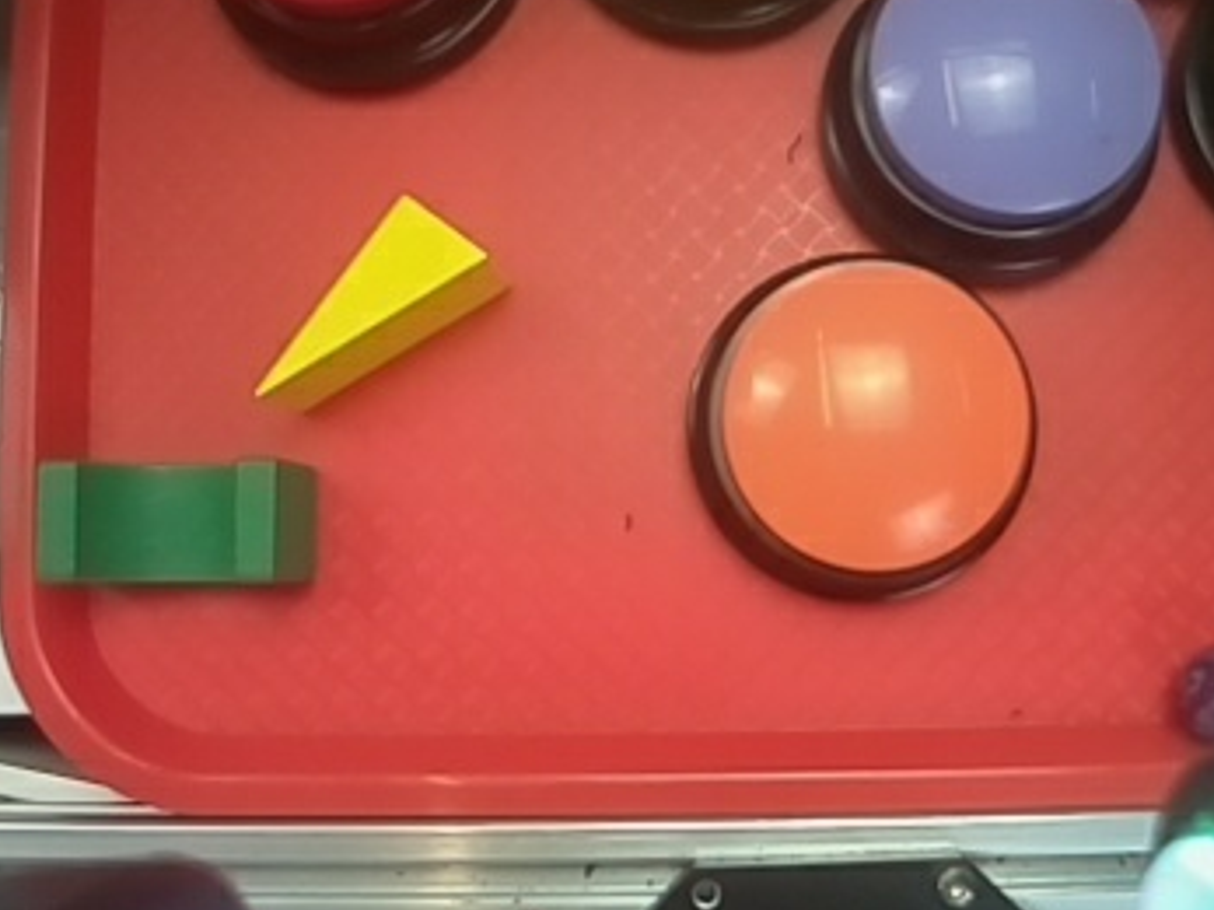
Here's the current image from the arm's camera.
Is the strip of image to the left of the green arch block at [173, 523] wider than the strip to its right?
no
For the slowest grab of the green arch block at [173, 523], should the gripper parked at the right or left edge of the picture be used?
right
